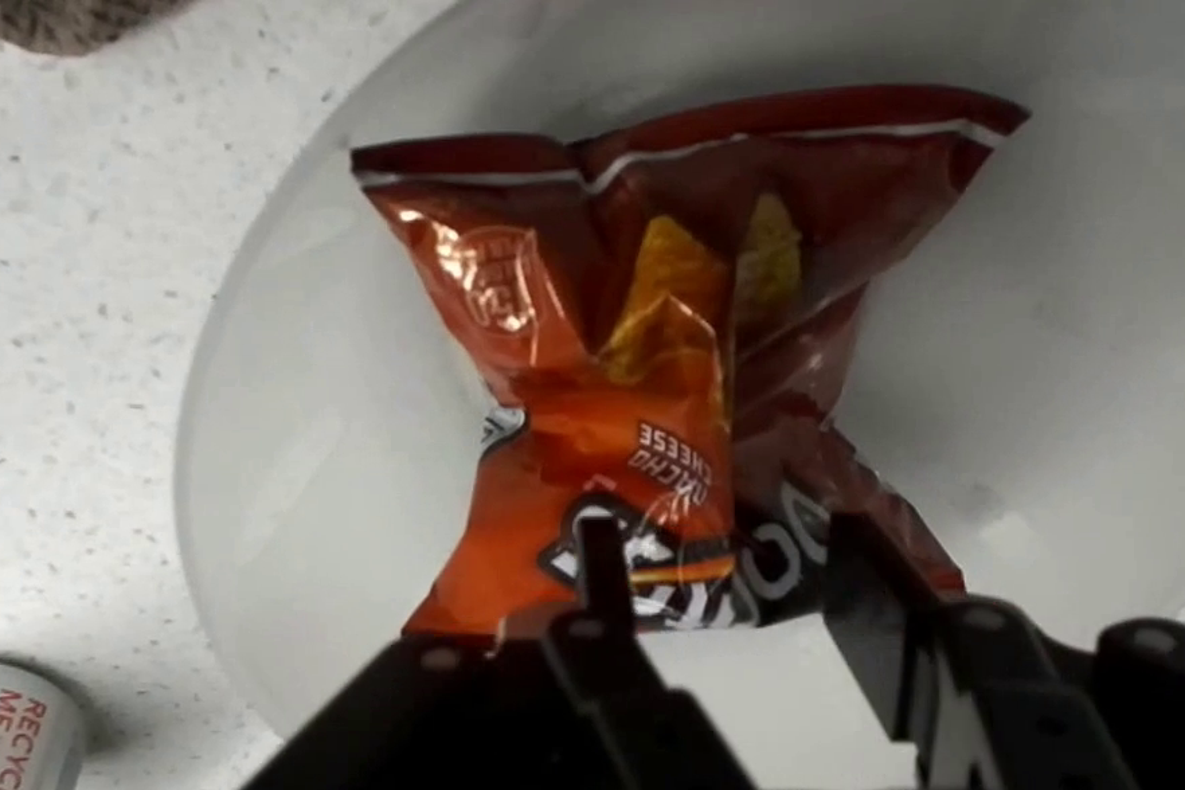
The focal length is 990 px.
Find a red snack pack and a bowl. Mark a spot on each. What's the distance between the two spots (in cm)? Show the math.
Red snack pack: pixel (652, 257), depth ≈ 16.7 cm
Bowl: pixel (1075, 401), depth ≈ 25.1 cm
Offset in the image plane ≈ 11.8 cm
Depth offset = 25.1 - 16.7 = 8.4 cm
Distance = sqrt(offset in the image plane^2 + depth offset^2) = sqrt(11.8^2 + 8.4^2) = 14.5 cm
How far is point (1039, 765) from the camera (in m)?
0.09
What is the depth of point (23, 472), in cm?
24.4
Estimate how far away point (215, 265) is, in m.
0.22
